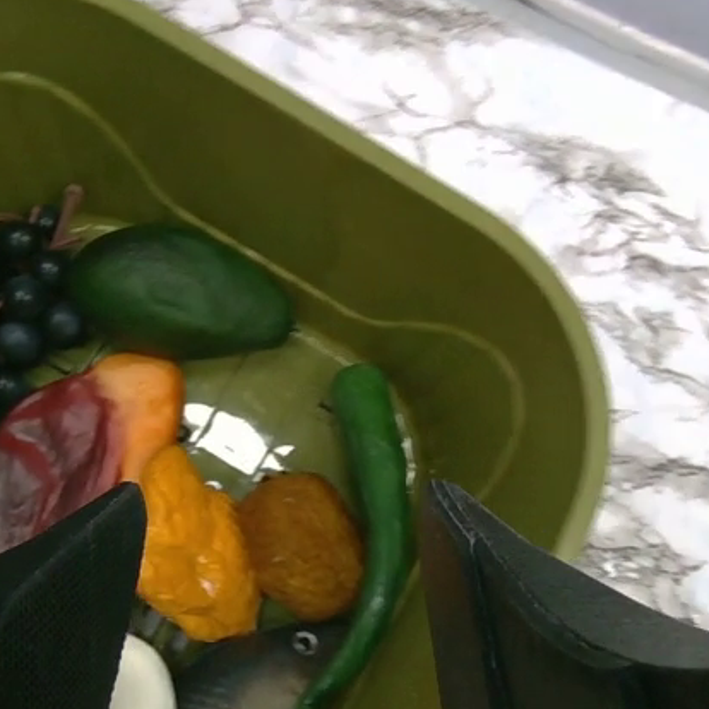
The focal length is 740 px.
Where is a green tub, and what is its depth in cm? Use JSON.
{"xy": [475, 293], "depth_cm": 26.7}
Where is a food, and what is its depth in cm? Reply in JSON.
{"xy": [192, 559], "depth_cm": 31.4}
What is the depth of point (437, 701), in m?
0.235
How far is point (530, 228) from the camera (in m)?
0.438
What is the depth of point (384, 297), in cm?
31.1
